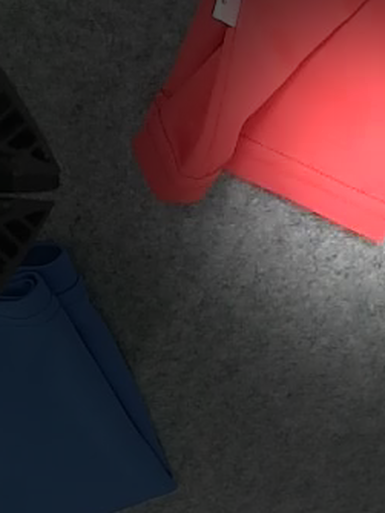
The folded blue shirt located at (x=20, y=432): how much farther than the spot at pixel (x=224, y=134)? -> roughly 3.2 inches
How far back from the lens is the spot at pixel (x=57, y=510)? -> roughly 15.7 inches
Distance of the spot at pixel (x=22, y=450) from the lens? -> roughly 14.7 inches
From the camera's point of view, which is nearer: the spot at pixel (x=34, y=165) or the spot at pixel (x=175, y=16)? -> the spot at pixel (x=34, y=165)
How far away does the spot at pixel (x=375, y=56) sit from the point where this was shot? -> roughly 12.0 inches
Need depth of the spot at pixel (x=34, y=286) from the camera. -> roughly 12.1 inches
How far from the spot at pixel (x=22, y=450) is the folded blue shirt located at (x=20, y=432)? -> roughly 0.5 inches
